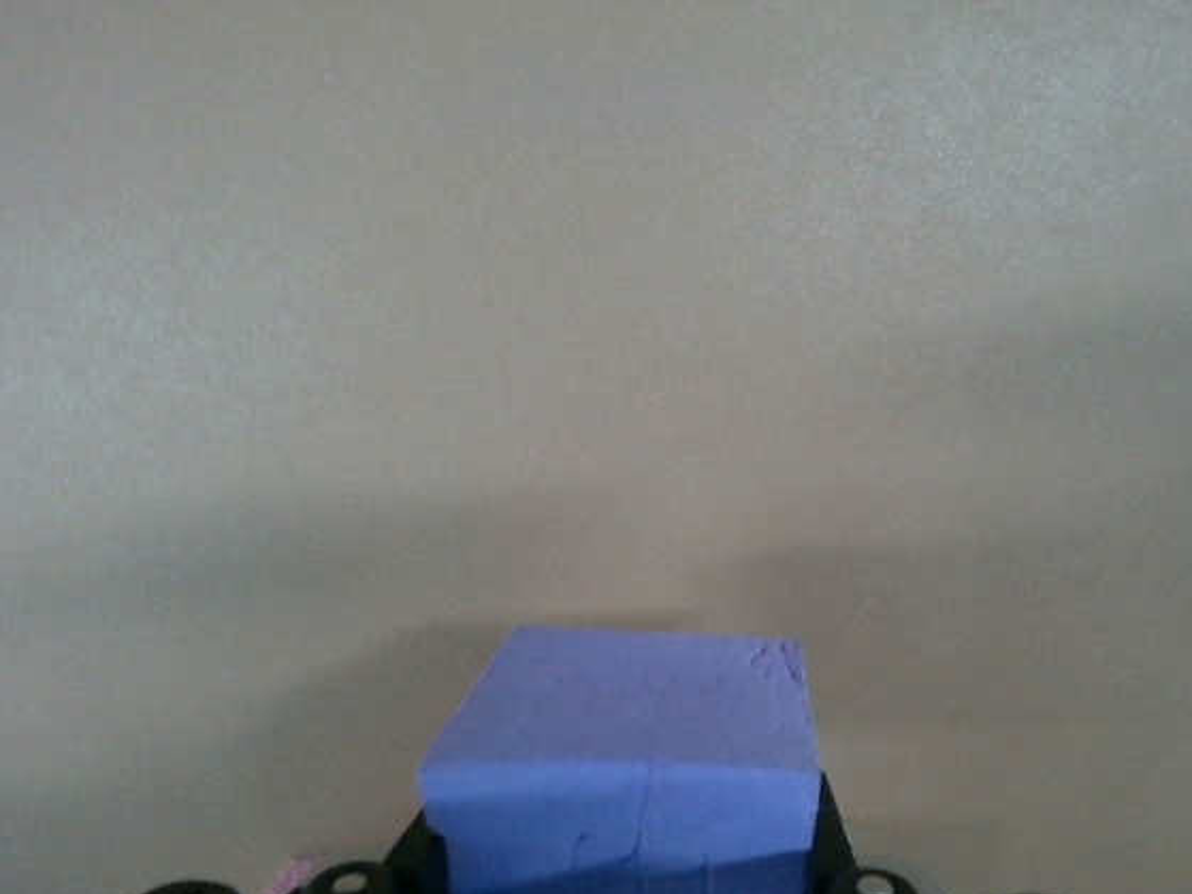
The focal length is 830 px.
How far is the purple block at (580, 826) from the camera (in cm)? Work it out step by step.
Actual span ≈ 6.0 cm
Edge pixels: (433, 826), (813, 826)
Apparent span = 813 - 433 = 380 px
Distance = focal length * actual span / apparent span = 830 * 6.0 / 380 = 13.1 cm
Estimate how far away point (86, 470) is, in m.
0.241
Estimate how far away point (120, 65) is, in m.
0.218
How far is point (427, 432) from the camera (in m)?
0.241
